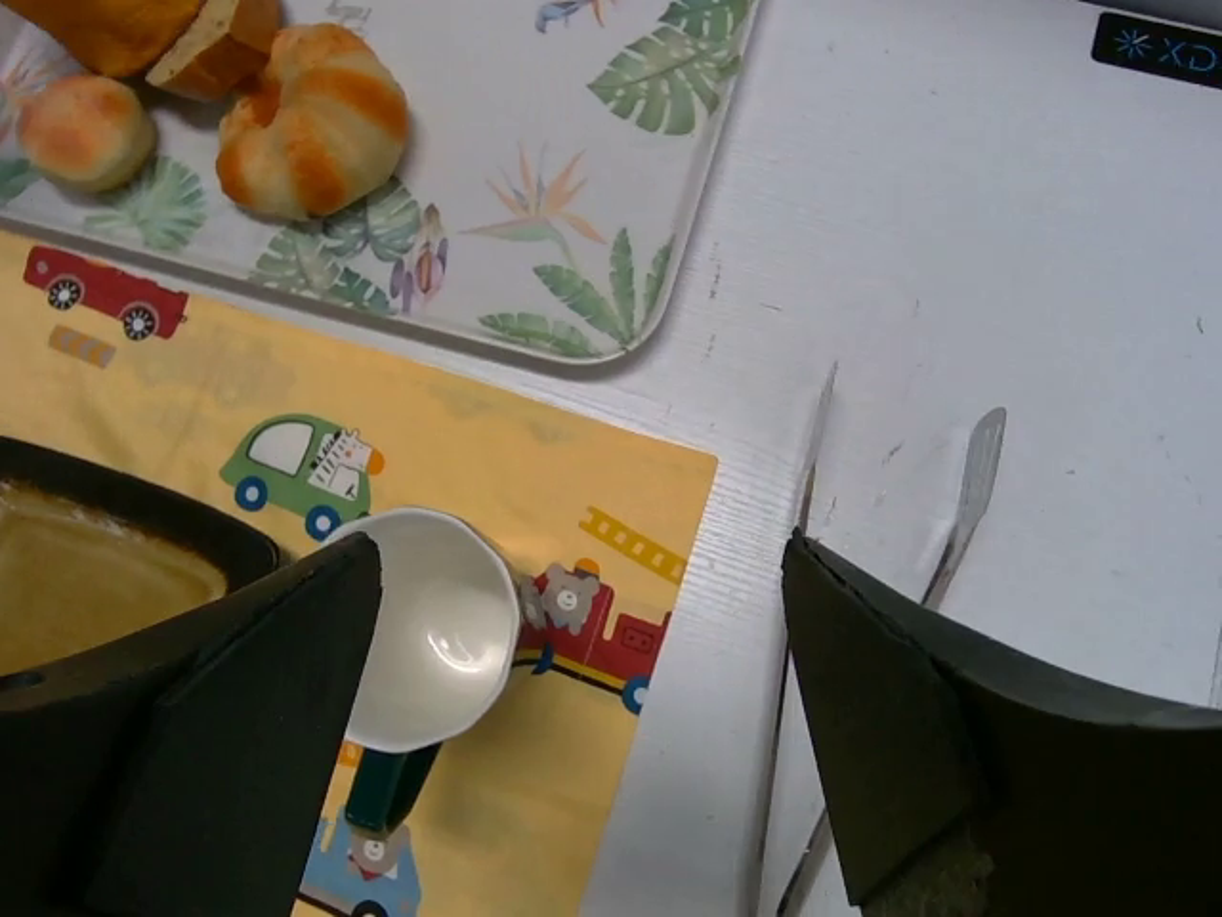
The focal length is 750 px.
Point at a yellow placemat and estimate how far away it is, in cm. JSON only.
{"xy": [298, 430], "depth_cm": 39.6}
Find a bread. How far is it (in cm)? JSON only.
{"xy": [316, 138], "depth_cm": 37.7}
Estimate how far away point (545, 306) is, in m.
0.398
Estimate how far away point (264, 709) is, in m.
0.101
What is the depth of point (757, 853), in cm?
33.8
